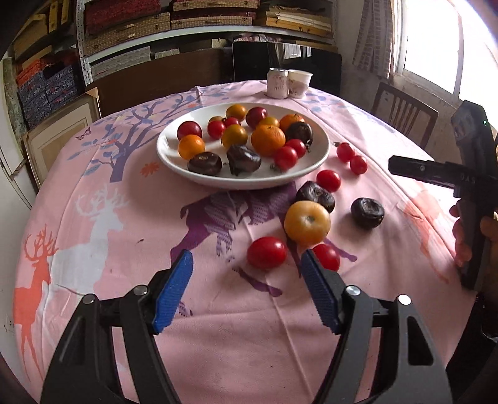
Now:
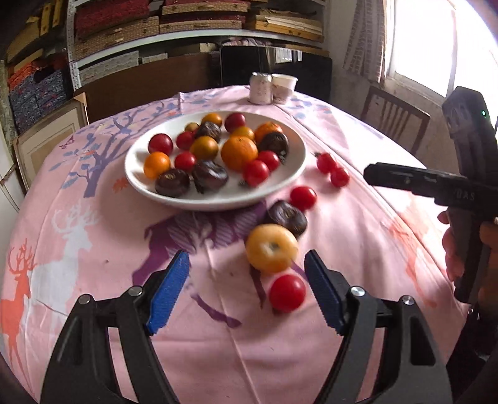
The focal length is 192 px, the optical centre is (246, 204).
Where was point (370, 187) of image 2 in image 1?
[385, 175]
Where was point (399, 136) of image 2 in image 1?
[409, 130]
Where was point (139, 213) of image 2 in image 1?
[173, 194]
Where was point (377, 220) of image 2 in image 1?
[392, 203]
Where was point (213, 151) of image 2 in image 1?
[244, 137]
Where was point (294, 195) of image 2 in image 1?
[320, 178]
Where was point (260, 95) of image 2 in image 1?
[278, 89]
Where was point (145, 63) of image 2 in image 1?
[157, 59]
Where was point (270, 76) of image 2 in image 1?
[286, 71]
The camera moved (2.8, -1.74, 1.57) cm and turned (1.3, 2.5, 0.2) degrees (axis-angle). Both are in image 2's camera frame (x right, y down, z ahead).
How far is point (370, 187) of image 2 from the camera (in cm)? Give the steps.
Same point in image 1: (385, 175)
Lens distortion: too large to triangulate
Depth by eye ≈ 24.9 cm
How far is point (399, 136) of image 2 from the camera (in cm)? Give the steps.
Same point in image 1: (409, 130)
Lens distortion: too large to triangulate
Depth by eye ≈ 67.1 cm
